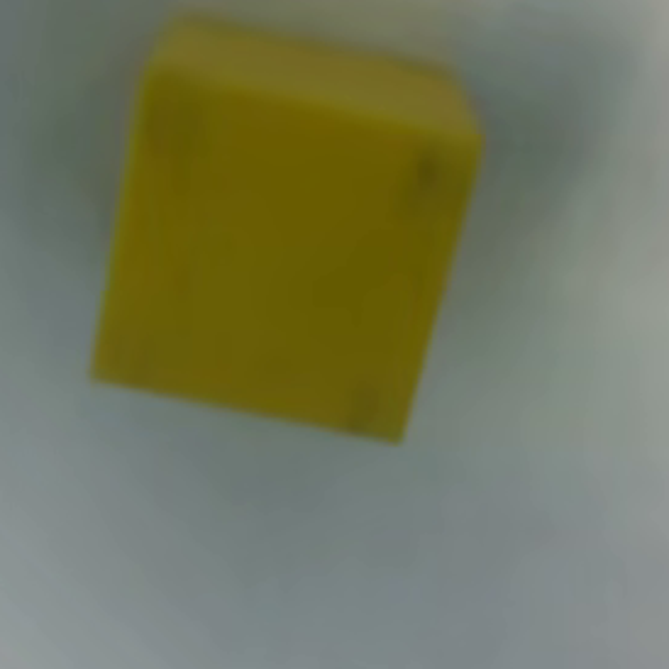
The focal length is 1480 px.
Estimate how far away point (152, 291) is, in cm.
19.1
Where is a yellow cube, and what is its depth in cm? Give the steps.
Position in the image: (282, 233)
Edge pixels: (121, 192), (451, 262)
Apparent size = √((451 − 121)² + (262 − 192)²) = 337 px
True size ≈ 4.3 cm
Distance from the camera = focal length × true size ÷ apparent size = 1480 × 4.3 ÷ 337 = 18.9 cm
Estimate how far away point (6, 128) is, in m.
0.232
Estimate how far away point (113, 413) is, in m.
0.249
